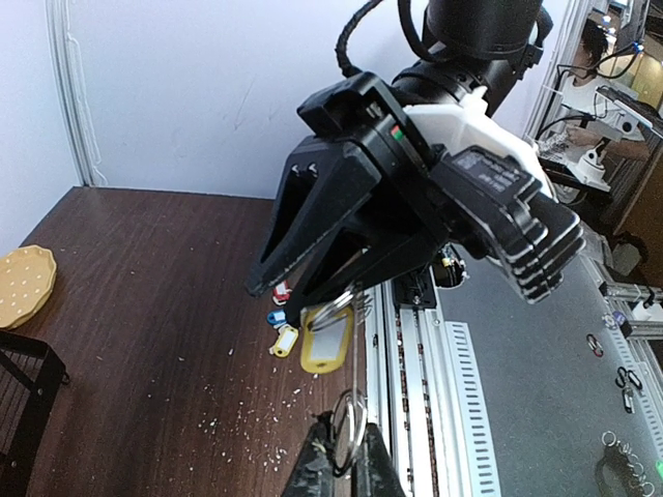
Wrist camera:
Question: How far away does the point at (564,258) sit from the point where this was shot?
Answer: 8.3 centimetres.

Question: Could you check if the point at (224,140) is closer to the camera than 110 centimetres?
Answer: Yep.

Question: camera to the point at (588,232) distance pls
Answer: 74.5 centimetres.

